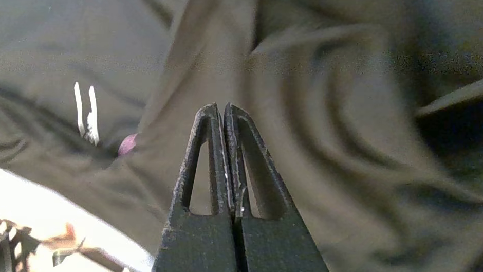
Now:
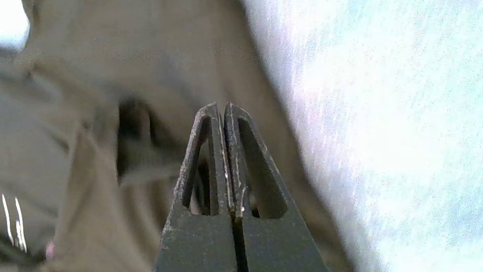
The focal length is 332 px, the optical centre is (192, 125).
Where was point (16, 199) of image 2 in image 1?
[91, 88]
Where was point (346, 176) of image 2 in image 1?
out of view
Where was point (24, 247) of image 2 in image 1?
[95, 139]
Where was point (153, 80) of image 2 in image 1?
out of view
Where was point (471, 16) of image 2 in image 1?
out of view
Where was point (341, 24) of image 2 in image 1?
out of view
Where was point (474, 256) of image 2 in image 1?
out of view
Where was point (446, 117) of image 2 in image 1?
out of view
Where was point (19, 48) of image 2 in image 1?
out of view
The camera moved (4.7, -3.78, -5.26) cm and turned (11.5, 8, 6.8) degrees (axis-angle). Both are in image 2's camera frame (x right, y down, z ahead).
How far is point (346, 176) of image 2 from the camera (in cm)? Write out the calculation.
In image 1: out of view, so can't triangulate
Depth by eye ≈ 17.9 cm
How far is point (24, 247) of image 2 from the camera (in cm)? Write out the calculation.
In image 1: (95, 139)
Lens distortion: small
With the camera's turn undone = (95, 139) rotated by (-11.5, -8, -6.8) degrees = (45, 225)
Disparity in y = 225 - 247 = -22 px
Pixels from centre = 225 - 125 = 100 px
Depth = (focal length · move down - pixels from centre · move ahead) / disparity = (332 · (-3.78) - 100 · (-5.26)) / (-22) = (-1254.96 - (-526)) / (-22) = -728.96 / (-22) = 33.1 cm
